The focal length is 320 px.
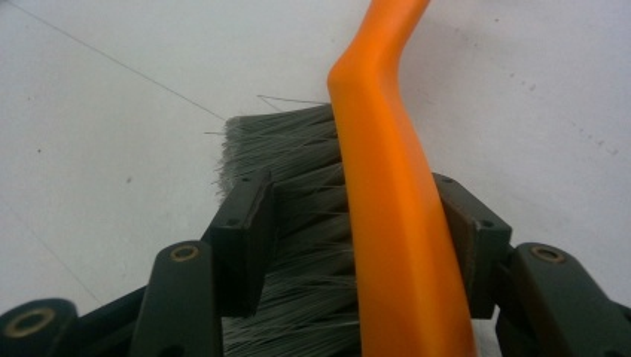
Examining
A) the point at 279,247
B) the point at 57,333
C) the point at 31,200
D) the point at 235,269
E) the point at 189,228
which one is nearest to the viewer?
the point at 57,333

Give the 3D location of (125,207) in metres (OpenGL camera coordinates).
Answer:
(-0.086, -0.013, -0.146)

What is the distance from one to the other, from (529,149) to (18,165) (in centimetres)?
24.1

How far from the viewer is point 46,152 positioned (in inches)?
6.66

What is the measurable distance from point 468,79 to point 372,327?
11.0 cm

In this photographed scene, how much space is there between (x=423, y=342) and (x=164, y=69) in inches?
6.94

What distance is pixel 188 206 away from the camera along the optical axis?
14.0cm

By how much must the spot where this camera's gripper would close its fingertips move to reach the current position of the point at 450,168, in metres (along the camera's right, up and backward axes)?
(0.042, 0.010, -0.010)

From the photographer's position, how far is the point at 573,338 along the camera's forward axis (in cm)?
4.7

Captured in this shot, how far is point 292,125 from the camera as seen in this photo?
13.2 cm

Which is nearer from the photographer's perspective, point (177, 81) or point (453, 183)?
point (453, 183)

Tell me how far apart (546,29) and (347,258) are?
0.129 m

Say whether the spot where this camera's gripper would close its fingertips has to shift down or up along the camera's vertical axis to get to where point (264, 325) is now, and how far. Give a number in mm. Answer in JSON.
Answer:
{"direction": "down", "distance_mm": 37}

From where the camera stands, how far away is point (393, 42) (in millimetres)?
106

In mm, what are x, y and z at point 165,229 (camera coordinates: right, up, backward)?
(-64, -22, -138)

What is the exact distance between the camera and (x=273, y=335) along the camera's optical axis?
0.308 ft

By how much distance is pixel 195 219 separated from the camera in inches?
5.38

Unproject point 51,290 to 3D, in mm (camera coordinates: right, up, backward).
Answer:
(-114, -49, -138)

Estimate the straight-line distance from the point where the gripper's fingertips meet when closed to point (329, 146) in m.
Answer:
0.019

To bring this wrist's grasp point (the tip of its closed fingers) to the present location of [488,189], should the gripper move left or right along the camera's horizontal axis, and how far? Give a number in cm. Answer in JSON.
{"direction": "right", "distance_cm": 5.4}

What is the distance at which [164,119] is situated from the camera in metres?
0.161

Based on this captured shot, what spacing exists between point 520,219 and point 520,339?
2.31 inches

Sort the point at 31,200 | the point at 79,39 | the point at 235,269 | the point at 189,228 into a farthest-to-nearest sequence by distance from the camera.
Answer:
the point at 79,39
the point at 31,200
the point at 189,228
the point at 235,269

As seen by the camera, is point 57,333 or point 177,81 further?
point 177,81

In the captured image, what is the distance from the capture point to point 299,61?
0.156 meters

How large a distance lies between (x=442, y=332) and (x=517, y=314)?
1.6cm
